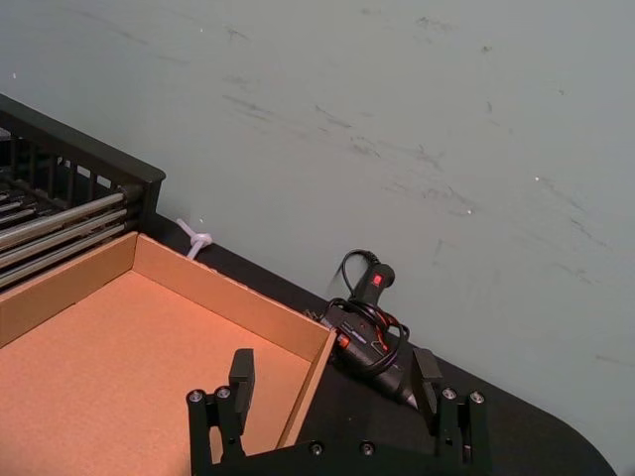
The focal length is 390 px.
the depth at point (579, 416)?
Maybe 40.0cm.
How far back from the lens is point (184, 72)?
It's about 40.3cm away.
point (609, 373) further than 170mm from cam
yep
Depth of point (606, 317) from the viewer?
Around 36.1cm.
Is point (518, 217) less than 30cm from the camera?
nope
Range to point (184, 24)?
Somewhere near 38.6cm.
